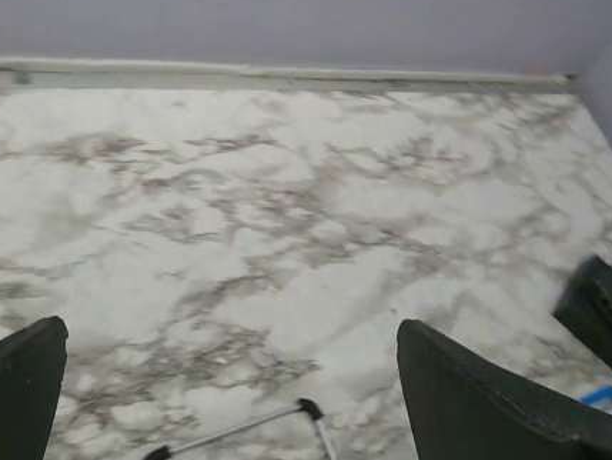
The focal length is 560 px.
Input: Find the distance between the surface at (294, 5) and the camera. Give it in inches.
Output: Looks like 24.4 in.
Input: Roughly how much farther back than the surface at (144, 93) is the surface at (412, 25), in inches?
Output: About 4.9 in further away.
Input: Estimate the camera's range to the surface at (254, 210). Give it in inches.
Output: I'd say 22.1 in.
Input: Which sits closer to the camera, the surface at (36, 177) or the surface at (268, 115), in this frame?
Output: Pretty sure it's the surface at (36, 177).
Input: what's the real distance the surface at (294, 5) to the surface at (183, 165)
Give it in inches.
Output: About 8.6 in, straight-line.
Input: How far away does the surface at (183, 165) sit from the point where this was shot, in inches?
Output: It's roughly 21.9 in from the lens.
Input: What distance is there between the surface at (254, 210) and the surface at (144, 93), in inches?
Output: Best guess: 6.9 in.
